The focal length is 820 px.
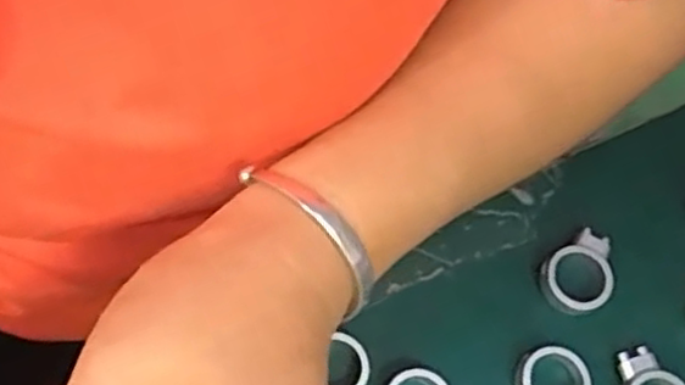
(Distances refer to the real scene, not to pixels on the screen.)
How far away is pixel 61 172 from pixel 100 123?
27mm

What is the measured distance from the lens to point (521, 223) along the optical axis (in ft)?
1.091

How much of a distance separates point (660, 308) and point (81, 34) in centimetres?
24.2

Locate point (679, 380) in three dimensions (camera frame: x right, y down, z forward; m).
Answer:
(0.124, 0.069, 0.305)

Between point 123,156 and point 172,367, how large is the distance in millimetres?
69

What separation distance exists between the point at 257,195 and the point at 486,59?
8.6 cm

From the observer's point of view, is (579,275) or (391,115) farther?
(579,275)

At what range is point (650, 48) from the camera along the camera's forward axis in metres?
0.273

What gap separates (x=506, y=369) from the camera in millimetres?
310

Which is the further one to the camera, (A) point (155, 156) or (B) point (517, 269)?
(B) point (517, 269)

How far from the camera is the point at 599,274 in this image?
31.8 centimetres

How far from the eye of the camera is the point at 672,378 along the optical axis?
1.000ft

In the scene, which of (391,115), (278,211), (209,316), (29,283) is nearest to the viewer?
(209,316)

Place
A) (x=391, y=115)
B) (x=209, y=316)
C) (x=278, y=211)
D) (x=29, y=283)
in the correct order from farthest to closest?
(x=29, y=283) > (x=391, y=115) > (x=278, y=211) > (x=209, y=316)

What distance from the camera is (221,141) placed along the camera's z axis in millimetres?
228

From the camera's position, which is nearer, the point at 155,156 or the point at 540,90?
the point at 155,156

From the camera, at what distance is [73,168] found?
0.234m

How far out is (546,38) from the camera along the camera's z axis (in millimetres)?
257

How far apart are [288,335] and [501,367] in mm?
137

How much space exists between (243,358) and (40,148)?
8.7cm

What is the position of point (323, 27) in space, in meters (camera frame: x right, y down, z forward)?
(-0.005, -0.043, 0.216)

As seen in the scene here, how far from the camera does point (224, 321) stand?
19.3 centimetres

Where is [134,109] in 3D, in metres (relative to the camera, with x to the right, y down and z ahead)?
(-0.055, -0.022, 0.215)
